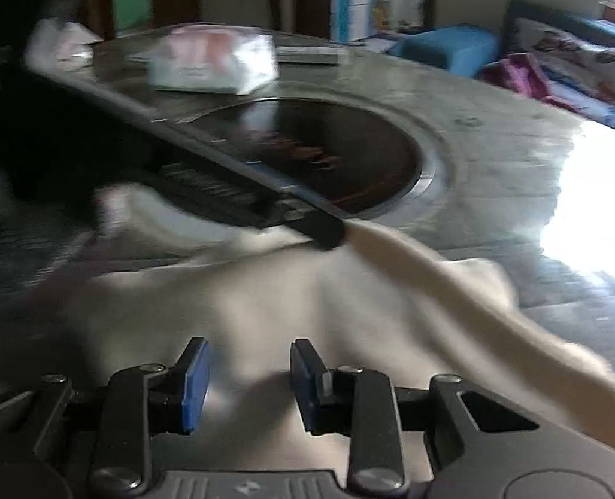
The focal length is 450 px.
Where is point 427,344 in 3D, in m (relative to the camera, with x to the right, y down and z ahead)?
(0.051, 0.039, 0.181)

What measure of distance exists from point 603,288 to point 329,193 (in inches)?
7.94

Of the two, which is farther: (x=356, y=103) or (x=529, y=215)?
(x=356, y=103)

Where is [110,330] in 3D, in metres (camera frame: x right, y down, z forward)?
(-0.085, 0.036, 0.179)

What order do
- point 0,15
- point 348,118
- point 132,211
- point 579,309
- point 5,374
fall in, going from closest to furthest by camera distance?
point 0,15, point 5,374, point 579,309, point 132,211, point 348,118

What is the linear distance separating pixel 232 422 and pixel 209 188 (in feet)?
0.27

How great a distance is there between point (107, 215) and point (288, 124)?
27.1 centimetres

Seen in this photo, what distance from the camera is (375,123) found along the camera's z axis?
16.37 inches

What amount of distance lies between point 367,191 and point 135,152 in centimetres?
21.3

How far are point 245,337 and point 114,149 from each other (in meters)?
0.09

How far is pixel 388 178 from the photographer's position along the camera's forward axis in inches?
13.17

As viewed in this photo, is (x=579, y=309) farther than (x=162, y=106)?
No

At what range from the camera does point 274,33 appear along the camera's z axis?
2.402 feet

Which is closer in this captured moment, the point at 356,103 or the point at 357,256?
the point at 357,256

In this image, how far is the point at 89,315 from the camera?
0.18 meters

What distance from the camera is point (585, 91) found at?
1339 millimetres

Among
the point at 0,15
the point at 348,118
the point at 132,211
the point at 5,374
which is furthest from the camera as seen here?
the point at 348,118

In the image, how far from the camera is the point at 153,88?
0.50 meters

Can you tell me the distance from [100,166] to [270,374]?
0.10 m

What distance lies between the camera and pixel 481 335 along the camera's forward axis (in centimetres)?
18.0

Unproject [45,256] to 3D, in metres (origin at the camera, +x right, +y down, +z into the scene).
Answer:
(-0.107, 0.003, 0.163)

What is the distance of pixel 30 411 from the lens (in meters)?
0.07

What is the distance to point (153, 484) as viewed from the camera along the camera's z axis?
0.05 m
